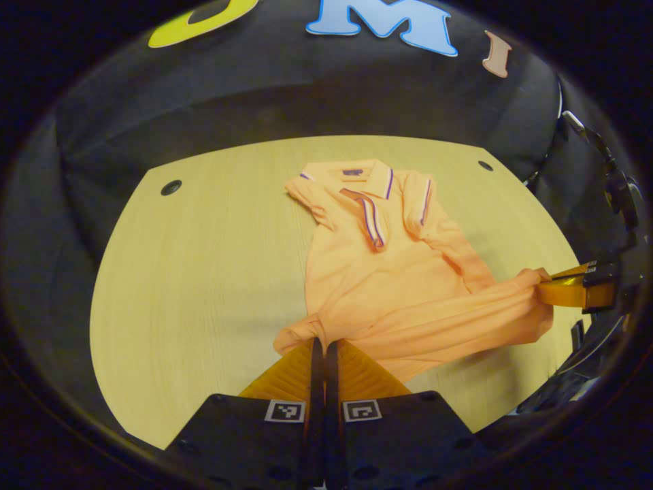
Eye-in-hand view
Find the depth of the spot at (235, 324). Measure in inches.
9.1 inches
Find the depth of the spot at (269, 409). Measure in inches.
2.3 inches
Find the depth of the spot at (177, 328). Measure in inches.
8.5 inches
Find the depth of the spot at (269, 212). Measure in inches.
13.8 inches
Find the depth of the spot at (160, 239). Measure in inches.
12.6 inches
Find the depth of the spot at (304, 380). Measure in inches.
3.6 inches
